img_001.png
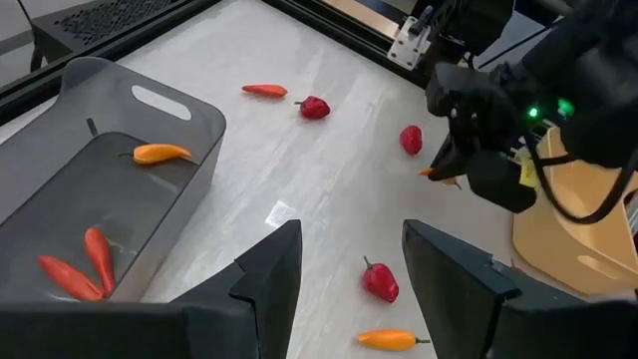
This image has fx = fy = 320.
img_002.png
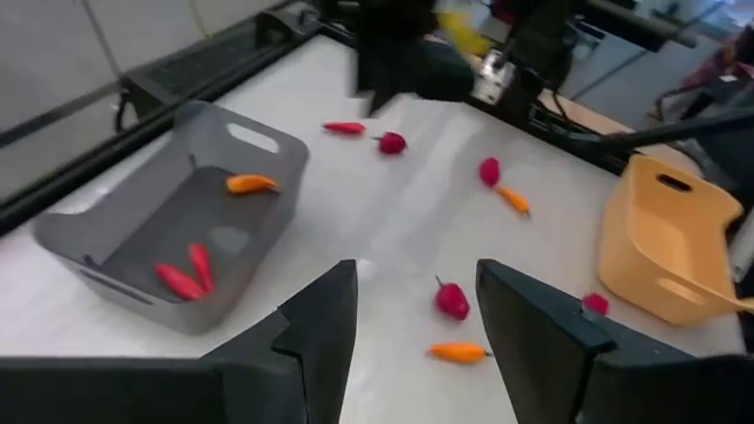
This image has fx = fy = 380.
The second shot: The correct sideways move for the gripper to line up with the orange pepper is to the left.
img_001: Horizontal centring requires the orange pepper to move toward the right.
